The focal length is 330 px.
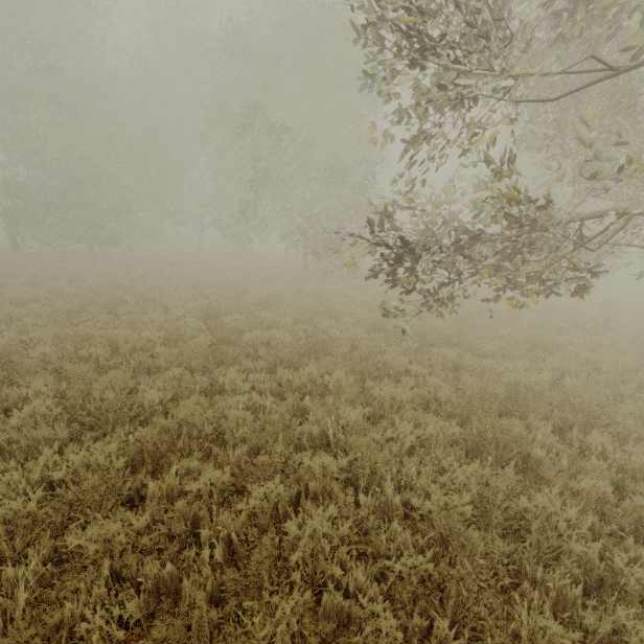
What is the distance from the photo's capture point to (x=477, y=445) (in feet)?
15.7

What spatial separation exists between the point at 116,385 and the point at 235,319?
198 inches

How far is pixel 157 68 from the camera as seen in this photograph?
74.9 ft

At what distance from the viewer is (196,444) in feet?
14.7

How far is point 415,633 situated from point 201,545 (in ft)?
6.73

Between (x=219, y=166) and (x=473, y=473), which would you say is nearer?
(x=473, y=473)

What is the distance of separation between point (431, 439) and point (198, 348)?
463 centimetres

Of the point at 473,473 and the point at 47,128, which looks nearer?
the point at 473,473

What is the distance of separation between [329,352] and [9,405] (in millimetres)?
5842

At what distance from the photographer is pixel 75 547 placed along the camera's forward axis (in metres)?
2.90

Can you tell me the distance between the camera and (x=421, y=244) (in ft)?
19.0

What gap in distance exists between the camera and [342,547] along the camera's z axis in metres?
3.08

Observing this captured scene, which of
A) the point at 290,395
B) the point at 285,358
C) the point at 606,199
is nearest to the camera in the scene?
the point at 606,199

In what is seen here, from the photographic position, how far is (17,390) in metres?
5.37

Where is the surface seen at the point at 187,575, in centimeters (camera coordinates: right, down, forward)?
(-122, 229, 303)

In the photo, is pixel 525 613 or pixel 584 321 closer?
pixel 525 613

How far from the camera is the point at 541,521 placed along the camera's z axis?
11.0 ft

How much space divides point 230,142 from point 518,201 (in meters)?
21.3

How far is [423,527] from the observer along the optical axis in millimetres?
3318

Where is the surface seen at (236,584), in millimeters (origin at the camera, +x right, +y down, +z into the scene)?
(-756, 2325, 2971)

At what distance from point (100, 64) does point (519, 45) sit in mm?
26343

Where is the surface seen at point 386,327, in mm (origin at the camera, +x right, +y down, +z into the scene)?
(1864, 166, 9770)

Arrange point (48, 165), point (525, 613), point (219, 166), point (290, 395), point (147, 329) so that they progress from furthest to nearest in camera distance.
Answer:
point (219, 166), point (48, 165), point (147, 329), point (290, 395), point (525, 613)
